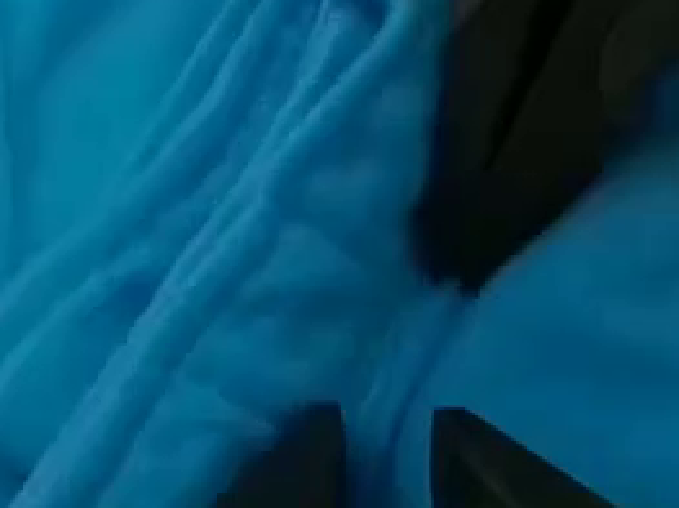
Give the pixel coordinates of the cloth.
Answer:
[383, 452]

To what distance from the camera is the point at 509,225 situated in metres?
0.139

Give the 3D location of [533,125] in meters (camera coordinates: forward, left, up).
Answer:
(0.129, -0.029, 0.019)

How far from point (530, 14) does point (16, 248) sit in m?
0.105

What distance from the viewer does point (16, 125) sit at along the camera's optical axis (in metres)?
0.171

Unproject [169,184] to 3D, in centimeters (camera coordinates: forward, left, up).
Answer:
(15.9, 3.3, 1.3)

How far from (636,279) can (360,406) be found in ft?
0.178

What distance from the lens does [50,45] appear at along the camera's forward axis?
0.174 m

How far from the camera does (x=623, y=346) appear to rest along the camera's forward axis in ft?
0.470

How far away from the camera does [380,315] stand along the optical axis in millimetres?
147

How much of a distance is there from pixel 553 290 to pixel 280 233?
0.049 metres

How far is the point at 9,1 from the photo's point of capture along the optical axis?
0.175m

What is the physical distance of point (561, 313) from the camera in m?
0.146

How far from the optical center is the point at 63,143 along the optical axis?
0.170 metres
